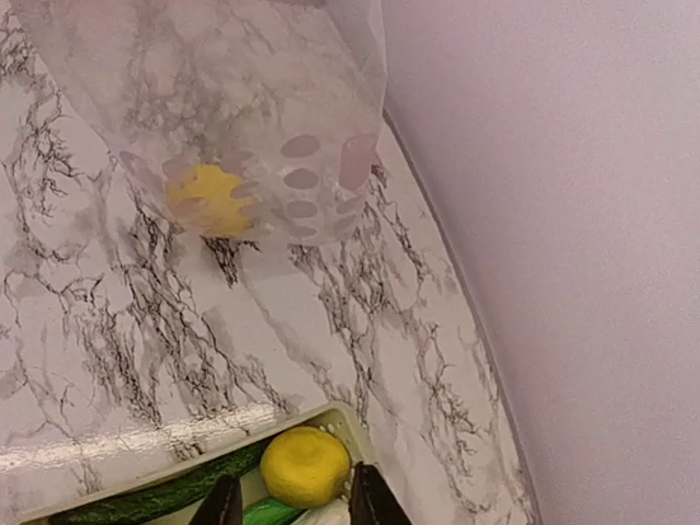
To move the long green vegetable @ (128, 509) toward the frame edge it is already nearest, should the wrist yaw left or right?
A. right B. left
A
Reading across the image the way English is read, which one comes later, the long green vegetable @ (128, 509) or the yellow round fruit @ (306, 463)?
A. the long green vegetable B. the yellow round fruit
B
